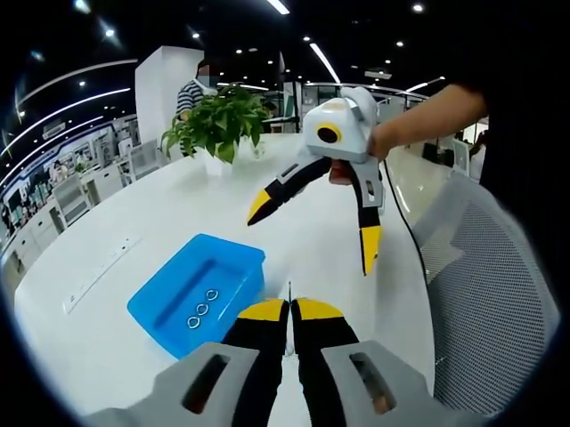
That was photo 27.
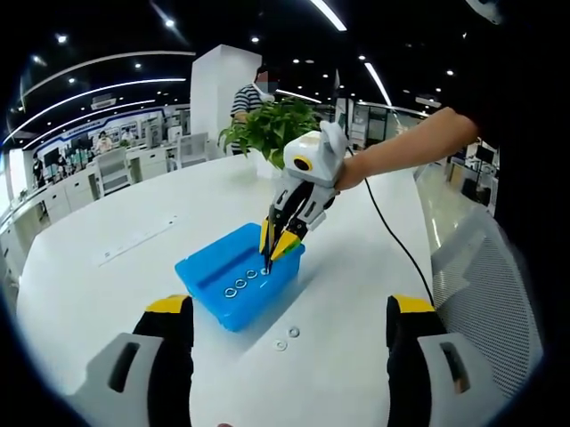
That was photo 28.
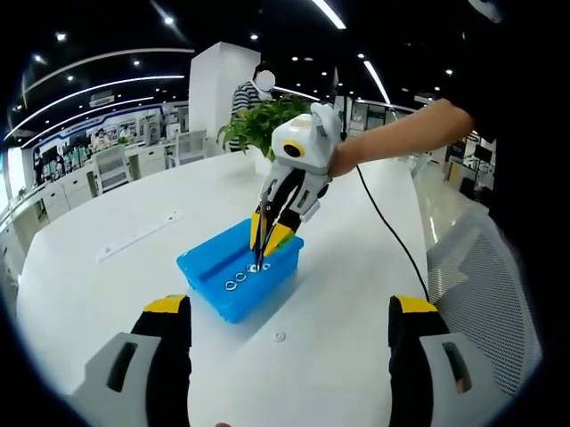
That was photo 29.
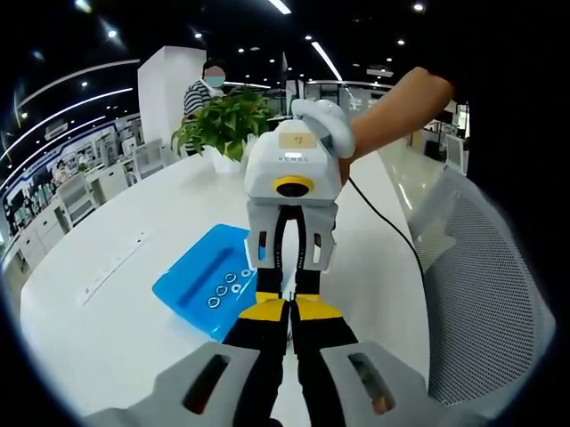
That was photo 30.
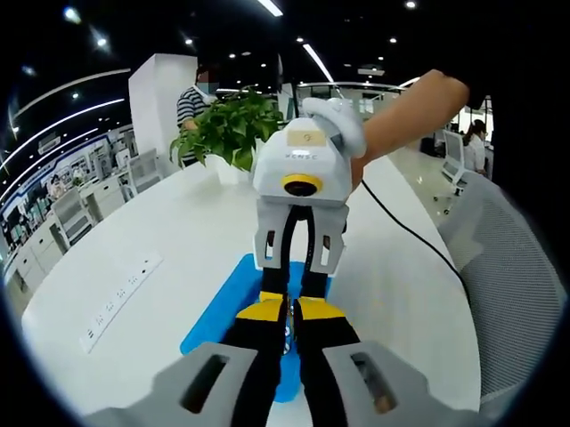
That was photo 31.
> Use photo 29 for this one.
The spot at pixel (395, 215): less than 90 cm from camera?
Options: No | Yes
Yes
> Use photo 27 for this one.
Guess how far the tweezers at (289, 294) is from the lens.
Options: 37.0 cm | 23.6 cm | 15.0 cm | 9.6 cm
23.6 cm
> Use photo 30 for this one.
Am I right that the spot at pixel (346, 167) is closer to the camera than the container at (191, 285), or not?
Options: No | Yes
Yes
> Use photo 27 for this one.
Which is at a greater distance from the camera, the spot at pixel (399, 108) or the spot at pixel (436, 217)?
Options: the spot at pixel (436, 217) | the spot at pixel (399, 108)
the spot at pixel (399, 108)
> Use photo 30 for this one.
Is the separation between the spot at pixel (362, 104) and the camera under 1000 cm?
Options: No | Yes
Yes
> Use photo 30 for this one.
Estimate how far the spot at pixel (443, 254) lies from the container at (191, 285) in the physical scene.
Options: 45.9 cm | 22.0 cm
45.9 cm
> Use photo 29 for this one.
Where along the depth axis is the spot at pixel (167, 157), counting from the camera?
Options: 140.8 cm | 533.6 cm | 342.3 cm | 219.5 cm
219.5 cm
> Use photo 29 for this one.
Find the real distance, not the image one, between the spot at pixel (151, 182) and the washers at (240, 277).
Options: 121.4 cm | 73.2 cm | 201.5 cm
73.2 cm
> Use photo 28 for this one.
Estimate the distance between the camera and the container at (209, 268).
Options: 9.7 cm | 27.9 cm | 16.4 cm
27.9 cm
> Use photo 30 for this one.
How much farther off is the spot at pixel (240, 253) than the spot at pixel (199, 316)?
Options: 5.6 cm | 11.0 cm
11.0 cm
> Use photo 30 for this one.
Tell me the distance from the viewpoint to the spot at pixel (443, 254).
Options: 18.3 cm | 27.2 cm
27.2 cm
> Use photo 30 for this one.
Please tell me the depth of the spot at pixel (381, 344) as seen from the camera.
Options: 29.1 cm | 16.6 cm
16.6 cm
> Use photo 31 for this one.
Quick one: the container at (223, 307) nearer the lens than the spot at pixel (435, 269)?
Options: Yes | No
Yes
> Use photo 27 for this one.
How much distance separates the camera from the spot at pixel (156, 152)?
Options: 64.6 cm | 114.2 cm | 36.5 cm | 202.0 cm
202.0 cm
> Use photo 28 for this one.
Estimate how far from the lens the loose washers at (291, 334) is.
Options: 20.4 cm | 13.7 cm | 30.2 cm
20.4 cm
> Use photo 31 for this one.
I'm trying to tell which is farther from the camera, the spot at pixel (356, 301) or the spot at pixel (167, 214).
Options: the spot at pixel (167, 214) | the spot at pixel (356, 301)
the spot at pixel (167, 214)
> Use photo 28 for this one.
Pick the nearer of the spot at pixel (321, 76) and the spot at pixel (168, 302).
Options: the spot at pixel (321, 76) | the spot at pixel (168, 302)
the spot at pixel (168, 302)
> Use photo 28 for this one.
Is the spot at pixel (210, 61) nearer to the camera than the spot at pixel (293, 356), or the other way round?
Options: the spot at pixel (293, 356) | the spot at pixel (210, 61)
the spot at pixel (293, 356)
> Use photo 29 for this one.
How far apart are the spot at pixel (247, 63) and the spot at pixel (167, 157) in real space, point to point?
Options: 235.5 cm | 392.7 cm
235.5 cm
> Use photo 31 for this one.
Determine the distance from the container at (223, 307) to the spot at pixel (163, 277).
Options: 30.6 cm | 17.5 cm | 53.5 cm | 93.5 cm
17.5 cm
